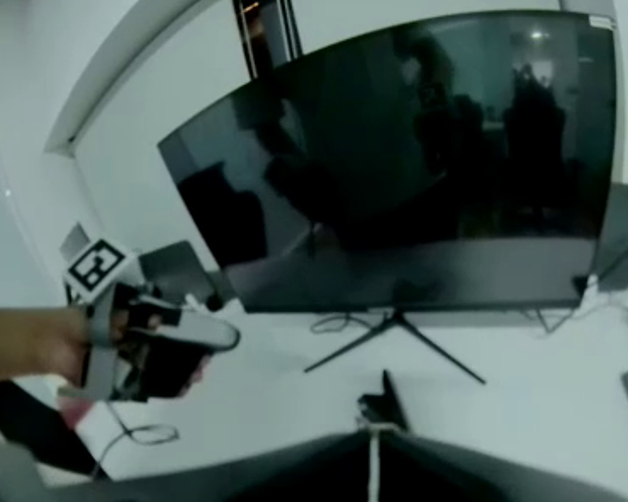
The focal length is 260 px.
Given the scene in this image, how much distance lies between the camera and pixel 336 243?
367 millimetres

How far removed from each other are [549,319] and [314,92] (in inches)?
21.01

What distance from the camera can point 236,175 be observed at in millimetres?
384

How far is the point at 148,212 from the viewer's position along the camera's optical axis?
1.140 m

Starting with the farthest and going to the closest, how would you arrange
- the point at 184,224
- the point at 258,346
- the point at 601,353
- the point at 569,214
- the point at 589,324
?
1. the point at 184,224
2. the point at 258,346
3. the point at 589,324
4. the point at 601,353
5. the point at 569,214

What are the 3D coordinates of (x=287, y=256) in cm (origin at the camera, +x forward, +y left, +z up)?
(41.8, 4.2, -0.9)

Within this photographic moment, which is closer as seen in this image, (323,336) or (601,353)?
(601,353)

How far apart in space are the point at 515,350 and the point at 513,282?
153 mm

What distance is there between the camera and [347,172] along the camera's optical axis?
0.312 m

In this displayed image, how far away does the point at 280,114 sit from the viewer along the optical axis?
1.024 feet

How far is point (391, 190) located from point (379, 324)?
286 millimetres

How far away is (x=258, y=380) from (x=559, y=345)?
1.882ft

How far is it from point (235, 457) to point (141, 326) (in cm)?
27.3

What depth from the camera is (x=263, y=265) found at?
453mm

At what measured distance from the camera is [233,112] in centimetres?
33.7

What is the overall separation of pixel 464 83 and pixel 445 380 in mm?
394

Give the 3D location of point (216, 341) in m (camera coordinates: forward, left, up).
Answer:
(0.238, 0.097, -0.084)

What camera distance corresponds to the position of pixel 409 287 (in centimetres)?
34.8

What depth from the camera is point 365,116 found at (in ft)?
0.894

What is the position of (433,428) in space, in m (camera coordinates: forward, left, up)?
(0.264, -0.155, -0.237)

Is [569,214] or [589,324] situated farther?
[589,324]

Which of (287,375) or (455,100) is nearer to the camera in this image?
(455,100)

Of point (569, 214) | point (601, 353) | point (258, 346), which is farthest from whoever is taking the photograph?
point (258, 346)
